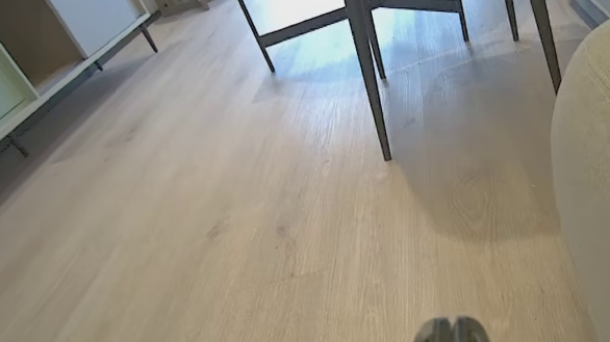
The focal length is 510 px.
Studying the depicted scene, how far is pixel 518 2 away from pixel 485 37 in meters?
0.24

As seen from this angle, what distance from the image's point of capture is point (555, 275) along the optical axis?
2.096 feet

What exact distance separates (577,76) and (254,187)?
893 mm

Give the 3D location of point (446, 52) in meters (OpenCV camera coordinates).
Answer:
(0.406, -0.349, 1.497)

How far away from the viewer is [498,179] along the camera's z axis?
890 millimetres

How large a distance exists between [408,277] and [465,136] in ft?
1.36

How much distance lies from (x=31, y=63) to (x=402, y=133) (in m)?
1.69

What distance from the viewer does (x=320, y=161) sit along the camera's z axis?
4.071 feet

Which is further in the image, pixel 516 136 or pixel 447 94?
pixel 447 94

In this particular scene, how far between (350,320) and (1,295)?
3.001 ft

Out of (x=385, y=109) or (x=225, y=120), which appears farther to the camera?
(x=225, y=120)

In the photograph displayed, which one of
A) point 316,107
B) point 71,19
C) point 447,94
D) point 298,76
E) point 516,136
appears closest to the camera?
point 516,136

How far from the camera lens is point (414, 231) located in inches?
34.15

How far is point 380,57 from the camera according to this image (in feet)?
4.98

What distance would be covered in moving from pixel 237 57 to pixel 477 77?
1.21 metres

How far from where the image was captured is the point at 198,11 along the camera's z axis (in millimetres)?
3275

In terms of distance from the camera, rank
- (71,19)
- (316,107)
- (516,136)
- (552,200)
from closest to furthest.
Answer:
(552,200) < (516,136) < (316,107) < (71,19)

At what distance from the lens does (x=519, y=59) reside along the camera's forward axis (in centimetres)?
125.9

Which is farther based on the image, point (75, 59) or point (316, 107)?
point (75, 59)

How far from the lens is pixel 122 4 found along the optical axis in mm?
2637

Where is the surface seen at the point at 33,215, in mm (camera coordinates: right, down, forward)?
(-731, 135, 1656)

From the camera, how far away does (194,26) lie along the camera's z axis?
3.06 metres

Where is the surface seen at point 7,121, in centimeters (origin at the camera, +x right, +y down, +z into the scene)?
(-89.4, -14.0, 191.0)
